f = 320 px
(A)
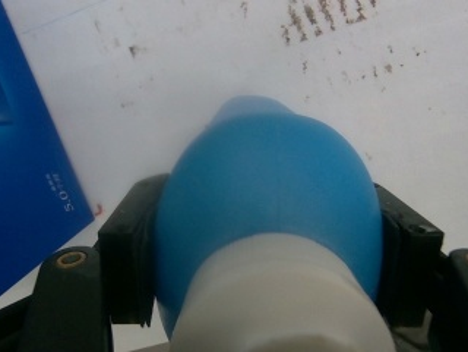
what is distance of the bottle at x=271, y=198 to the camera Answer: 7.1 cm
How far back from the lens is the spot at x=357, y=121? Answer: 25.5 cm
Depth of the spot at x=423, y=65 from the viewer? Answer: 24.4 cm
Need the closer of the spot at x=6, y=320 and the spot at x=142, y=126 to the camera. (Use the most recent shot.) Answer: The spot at x=6, y=320
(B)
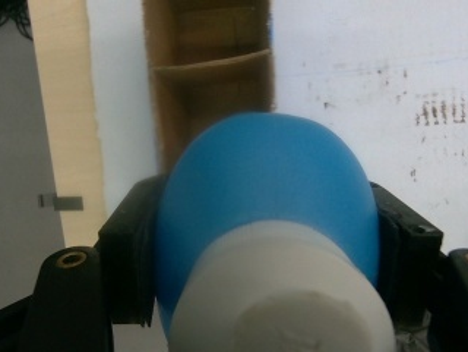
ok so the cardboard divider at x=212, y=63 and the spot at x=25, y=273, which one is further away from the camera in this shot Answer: The spot at x=25, y=273
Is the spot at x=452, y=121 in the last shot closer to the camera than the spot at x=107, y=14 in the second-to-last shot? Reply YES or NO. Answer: NO
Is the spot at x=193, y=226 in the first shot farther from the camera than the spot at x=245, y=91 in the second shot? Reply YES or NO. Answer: NO
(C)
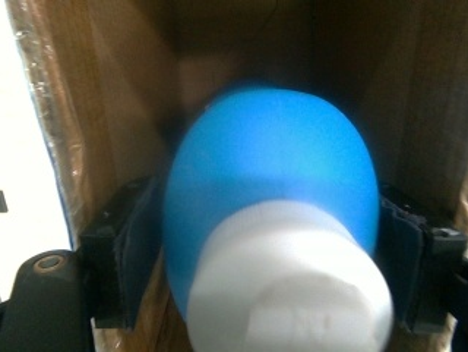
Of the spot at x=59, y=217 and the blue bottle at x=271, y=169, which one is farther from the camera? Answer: The spot at x=59, y=217
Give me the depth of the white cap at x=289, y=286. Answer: 5.2 cm
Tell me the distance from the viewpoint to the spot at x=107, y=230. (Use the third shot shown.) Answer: 6.6 cm
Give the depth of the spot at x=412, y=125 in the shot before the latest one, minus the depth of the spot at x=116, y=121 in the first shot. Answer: 15.7 cm
